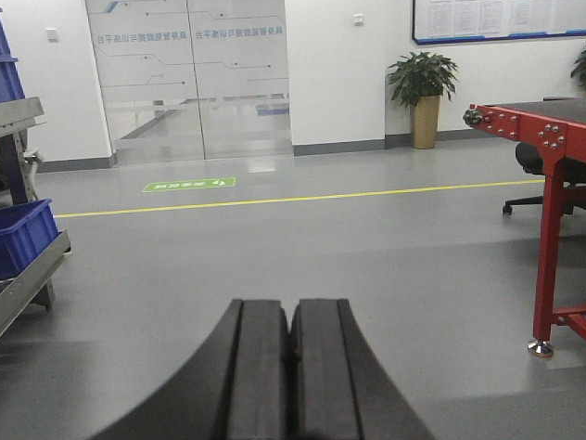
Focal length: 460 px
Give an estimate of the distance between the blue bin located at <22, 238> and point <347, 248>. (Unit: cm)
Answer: ~148.0 centimetres
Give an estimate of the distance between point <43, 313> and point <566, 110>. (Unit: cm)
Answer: ~215.3 centimetres
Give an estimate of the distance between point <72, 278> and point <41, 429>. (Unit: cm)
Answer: ~101.8 centimetres
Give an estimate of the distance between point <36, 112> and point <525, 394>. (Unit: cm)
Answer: ~184.4 centimetres
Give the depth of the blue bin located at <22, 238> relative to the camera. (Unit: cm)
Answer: ~150.1 centimetres
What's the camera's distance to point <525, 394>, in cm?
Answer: ~137.2 centimetres
